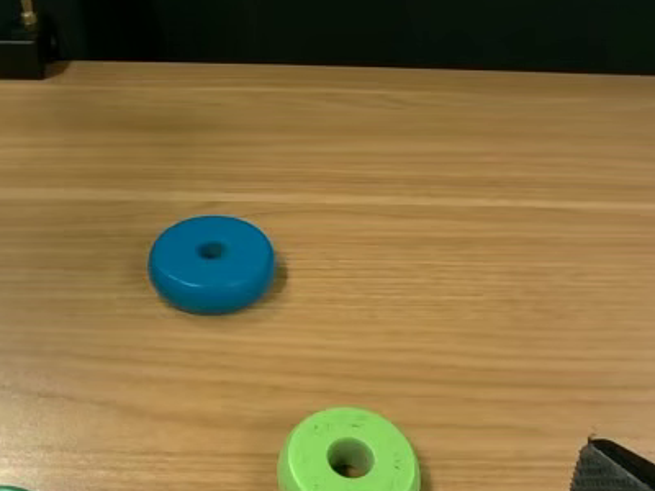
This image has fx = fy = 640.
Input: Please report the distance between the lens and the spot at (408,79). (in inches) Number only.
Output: 23.4
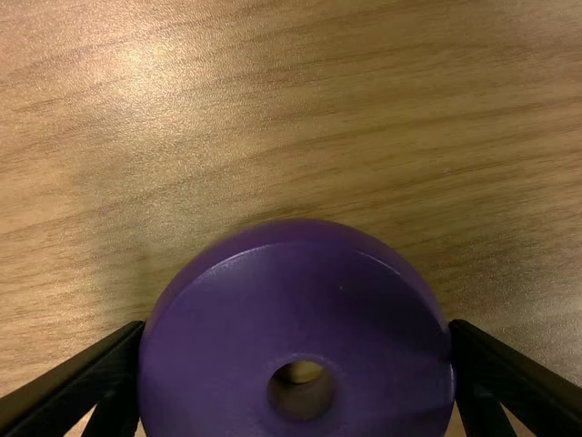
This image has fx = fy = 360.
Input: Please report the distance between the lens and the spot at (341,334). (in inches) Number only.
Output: 3.0
